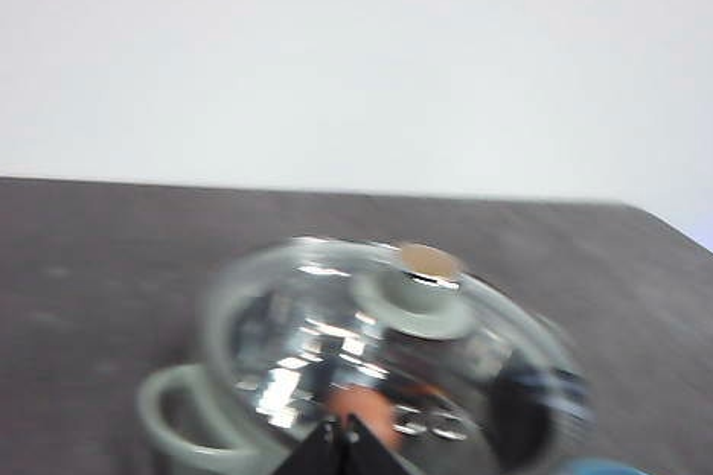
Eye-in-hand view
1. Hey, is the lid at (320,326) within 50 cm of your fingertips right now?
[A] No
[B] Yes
[B] Yes
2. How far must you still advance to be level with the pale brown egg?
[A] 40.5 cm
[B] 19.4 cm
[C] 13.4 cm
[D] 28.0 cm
[D] 28.0 cm
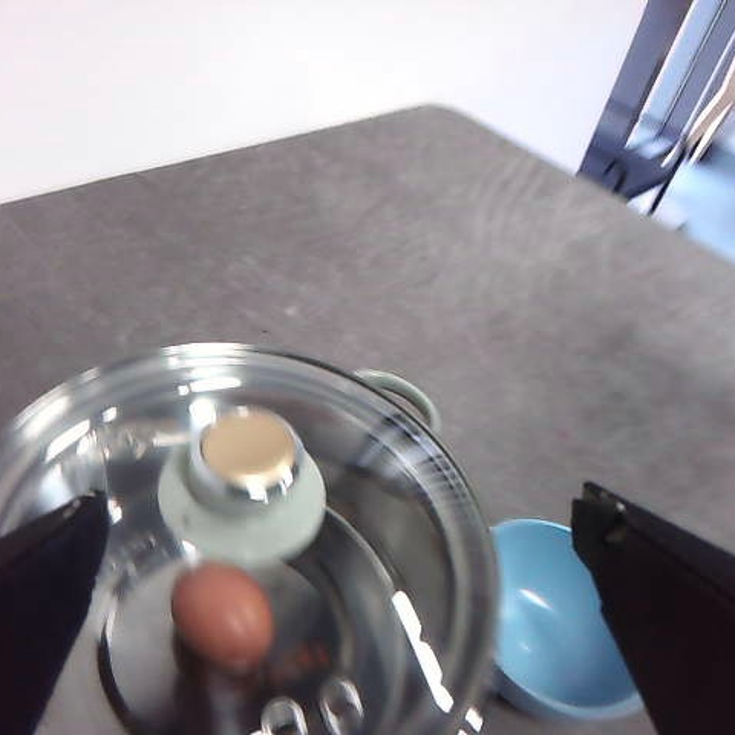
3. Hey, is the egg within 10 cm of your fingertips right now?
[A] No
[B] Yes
[A] No
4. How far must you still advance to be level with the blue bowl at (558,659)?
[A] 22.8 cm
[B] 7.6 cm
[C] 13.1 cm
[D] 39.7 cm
[A] 22.8 cm
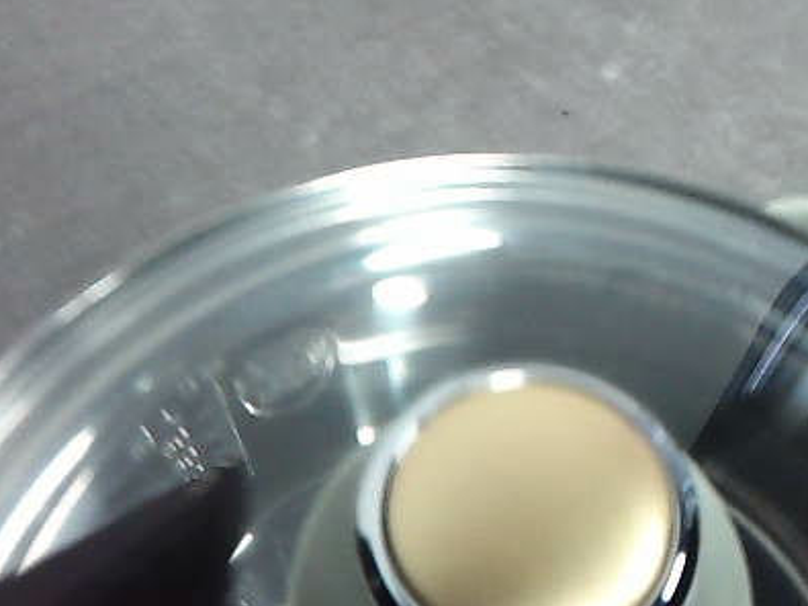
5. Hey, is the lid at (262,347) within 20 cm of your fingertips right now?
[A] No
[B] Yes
[B] Yes
